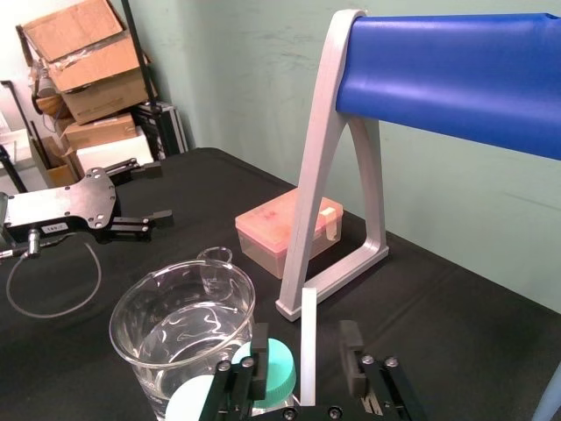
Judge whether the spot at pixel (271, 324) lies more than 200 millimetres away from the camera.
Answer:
yes
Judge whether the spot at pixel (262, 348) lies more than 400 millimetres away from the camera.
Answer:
no
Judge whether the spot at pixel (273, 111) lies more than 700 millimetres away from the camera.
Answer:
yes
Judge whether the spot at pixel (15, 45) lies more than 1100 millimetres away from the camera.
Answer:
yes
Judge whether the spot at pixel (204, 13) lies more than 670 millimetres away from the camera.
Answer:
yes
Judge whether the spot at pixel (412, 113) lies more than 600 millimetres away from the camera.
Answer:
no
